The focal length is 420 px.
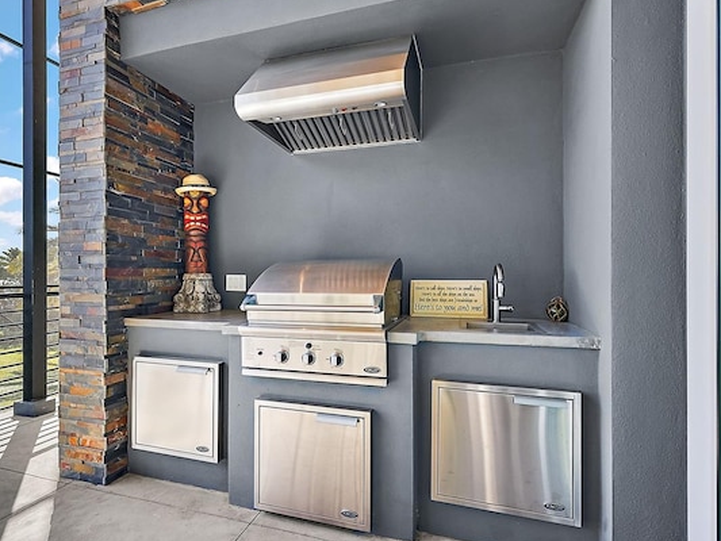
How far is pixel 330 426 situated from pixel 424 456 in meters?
0.48

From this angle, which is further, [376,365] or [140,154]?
[140,154]

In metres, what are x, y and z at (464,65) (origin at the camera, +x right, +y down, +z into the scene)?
(0.67, -1.32, 2.71)

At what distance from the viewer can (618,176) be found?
1642mm

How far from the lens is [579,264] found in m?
2.17

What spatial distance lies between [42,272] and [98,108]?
1.79 metres

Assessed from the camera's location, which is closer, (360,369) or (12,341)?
(360,369)

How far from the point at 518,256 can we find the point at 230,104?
240 centimetres

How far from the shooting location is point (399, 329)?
6.95 feet

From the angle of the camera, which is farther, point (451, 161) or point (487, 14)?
point (451, 161)

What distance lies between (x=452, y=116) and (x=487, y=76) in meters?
0.32

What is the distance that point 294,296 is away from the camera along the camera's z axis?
7.19 ft

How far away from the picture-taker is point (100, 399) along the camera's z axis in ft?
8.02

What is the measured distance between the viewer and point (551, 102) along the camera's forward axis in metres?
2.58

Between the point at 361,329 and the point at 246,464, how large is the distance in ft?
3.27

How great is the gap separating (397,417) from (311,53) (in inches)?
82.8

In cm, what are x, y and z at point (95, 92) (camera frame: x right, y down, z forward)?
(-161, -108, 247)

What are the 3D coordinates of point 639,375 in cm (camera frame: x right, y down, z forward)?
(105, 40, 161)

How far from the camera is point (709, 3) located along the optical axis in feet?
4.30

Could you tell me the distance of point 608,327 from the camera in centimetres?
168

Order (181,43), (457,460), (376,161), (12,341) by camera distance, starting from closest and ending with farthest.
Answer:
(457,460)
(181,43)
(376,161)
(12,341)

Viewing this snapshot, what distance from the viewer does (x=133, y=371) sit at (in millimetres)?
2541

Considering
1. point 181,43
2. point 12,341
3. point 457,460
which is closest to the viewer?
point 457,460
